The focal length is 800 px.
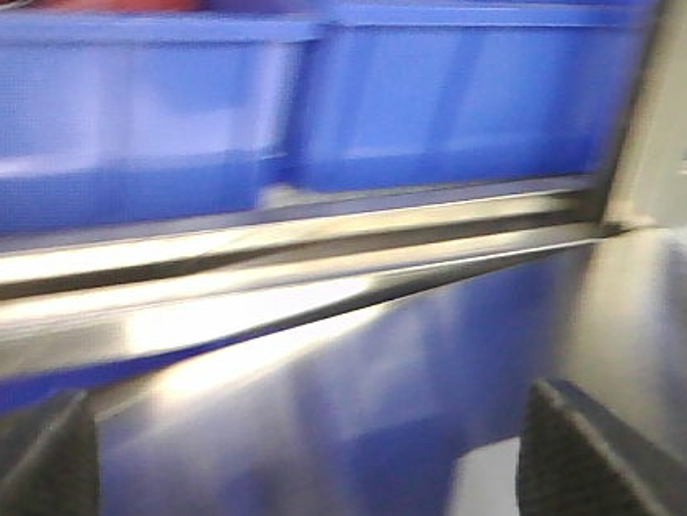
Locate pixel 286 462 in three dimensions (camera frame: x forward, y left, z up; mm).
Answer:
(515, 37, -131)

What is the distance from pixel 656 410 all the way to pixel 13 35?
0.499 metres

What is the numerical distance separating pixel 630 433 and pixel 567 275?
23.94 inches

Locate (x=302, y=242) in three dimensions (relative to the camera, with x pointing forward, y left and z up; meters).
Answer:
(0.650, 0.033, 0.012)

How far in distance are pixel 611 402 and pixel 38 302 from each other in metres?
0.407

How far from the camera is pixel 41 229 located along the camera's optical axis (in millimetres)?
596

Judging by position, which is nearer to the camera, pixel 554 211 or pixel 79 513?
pixel 79 513

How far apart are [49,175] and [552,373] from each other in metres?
0.393

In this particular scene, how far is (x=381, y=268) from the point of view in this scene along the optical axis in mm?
663

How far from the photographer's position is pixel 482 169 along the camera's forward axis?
753 millimetres

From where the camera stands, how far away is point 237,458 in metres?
0.517

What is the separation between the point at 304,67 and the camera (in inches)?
25.07

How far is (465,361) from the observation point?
23.70 inches

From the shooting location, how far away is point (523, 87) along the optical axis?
714 millimetres

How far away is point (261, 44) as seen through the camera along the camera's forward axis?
1.896ft

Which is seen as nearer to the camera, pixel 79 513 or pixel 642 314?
pixel 79 513

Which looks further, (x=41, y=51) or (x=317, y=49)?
(x=317, y=49)

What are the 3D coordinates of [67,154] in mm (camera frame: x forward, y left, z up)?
(573, 199, 75)

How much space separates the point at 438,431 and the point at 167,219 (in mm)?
262

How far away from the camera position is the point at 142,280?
60.0cm

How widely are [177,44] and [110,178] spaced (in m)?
0.115

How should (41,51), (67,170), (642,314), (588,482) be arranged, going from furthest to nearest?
1. (642,314)
2. (67,170)
3. (41,51)
4. (588,482)

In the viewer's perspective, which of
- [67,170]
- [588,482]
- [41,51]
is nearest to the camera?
[588,482]
